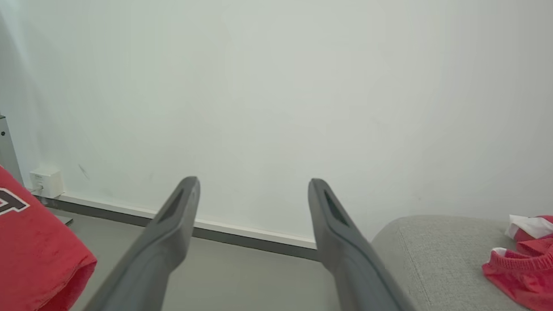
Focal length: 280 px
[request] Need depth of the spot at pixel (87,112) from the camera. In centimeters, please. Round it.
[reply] 81 cm
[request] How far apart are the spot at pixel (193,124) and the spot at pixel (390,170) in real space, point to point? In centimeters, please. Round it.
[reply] 54 cm
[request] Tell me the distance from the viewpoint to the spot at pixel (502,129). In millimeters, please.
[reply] 646 mm
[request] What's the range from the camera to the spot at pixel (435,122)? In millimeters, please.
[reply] 665 mm
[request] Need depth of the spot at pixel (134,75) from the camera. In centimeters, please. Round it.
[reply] 75 cm
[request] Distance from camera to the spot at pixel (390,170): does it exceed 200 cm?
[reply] No
